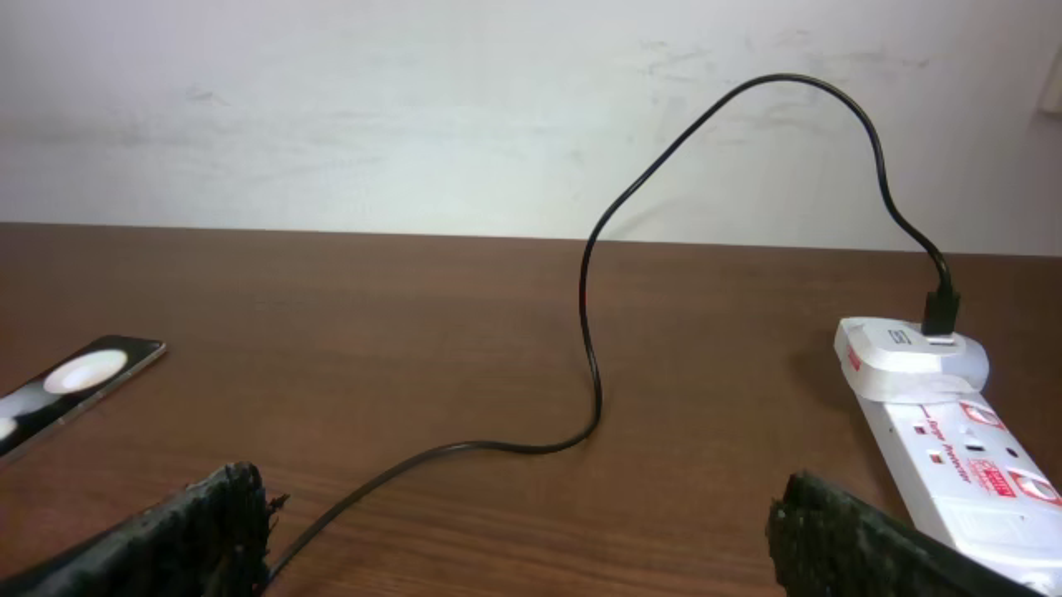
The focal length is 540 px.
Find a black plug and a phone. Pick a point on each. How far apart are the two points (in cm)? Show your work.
Black plug: pixel (941, 300), depth: about 31.0 cm
Phone: pixel (75, 382), depth: about 41.9 cm
Offset in the image plane: about 59.9 cm
Depth offset = 41.9 - 31.0 = 10.9 cm
Distance = sqrt(offset in the image plane^2 + depth offset^2) = sqrt(59.9^2 + 10.9^2) = 60.9 cm
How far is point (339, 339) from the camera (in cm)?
46.3
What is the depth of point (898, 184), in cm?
53.5
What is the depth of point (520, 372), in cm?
41.0
